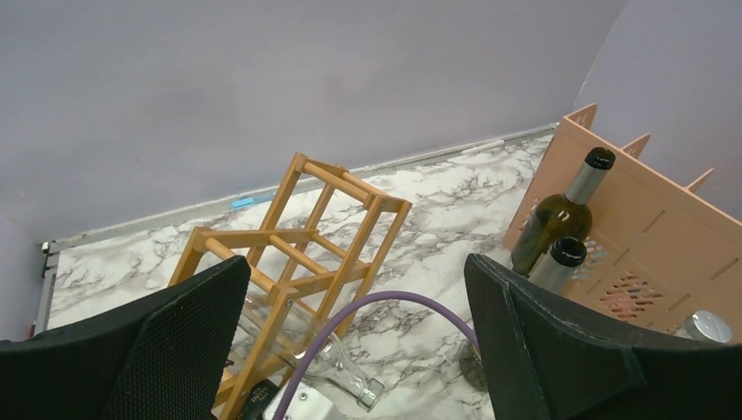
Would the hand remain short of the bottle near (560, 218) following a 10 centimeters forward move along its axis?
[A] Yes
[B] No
A

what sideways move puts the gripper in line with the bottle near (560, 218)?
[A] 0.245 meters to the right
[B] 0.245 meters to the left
A

